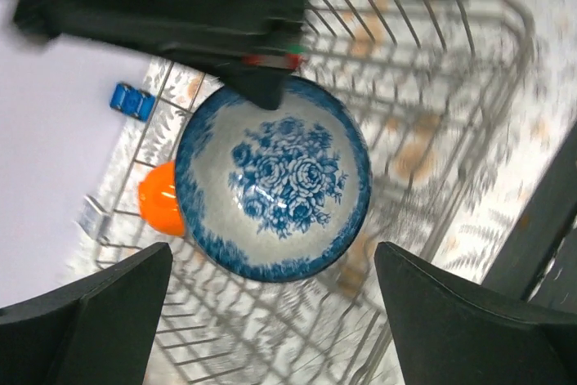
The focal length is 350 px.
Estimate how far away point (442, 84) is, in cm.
36.8
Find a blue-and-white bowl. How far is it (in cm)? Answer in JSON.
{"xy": [275, 176], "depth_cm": 24.3}
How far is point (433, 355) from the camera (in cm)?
9.5
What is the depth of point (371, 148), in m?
0.40
